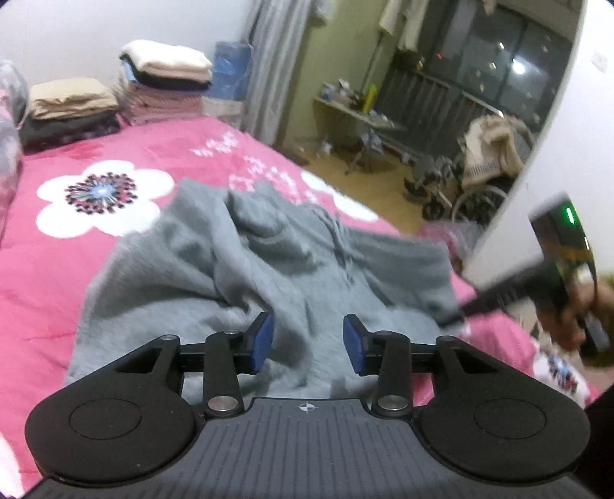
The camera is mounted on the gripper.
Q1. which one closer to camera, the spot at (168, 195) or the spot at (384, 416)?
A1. the spot at (384, 416)

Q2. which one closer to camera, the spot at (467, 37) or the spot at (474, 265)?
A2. the spot at (474, 265)

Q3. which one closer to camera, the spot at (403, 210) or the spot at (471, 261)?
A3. the spot at (471, 261)

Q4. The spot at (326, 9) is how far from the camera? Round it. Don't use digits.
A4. one hundred thirty-six centimetres

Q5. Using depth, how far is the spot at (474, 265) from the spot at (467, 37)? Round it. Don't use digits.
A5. two hundred thirty-eight centimetres

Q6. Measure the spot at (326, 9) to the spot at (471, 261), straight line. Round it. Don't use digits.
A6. one hundred seventy-seven centimetres

